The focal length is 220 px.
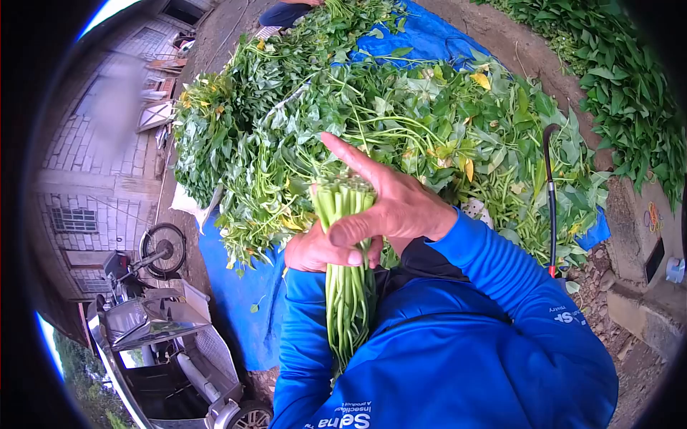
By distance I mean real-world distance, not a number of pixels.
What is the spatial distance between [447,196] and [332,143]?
53.3cm

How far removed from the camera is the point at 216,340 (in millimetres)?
1133

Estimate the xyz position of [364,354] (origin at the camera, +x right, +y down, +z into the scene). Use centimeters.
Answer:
(0.1, 22.0, 31.7)

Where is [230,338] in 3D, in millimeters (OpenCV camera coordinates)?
(-1016, 895, 1279)

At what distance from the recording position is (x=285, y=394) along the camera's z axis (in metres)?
0.251

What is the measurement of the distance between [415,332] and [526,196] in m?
0.551

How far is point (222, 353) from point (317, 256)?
157.6cm

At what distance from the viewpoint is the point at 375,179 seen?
24.0 cm

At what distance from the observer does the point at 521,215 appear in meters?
0.587

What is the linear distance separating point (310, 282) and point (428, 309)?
20.3 centimetres

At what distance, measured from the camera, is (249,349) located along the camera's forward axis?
116.7 centimetres

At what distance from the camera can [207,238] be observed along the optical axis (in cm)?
140.7

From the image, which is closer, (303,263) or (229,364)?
(303,263)

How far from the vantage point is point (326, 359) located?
0.323 meters

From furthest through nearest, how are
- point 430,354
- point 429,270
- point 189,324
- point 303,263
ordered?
point 189,324, point 429,270, point 303,263, point 430,354

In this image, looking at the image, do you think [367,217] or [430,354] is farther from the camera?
[430,354]

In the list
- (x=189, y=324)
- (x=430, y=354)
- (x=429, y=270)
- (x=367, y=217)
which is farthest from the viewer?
(x=189, y=324)

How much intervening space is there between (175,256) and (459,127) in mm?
2643

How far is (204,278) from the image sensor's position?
4.801 ft

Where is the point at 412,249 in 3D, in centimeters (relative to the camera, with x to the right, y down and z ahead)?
(10.8, 6.3, 47.4)

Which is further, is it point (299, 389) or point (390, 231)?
point (299, 389)

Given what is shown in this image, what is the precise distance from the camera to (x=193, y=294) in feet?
3.865

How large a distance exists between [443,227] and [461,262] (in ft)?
0.212
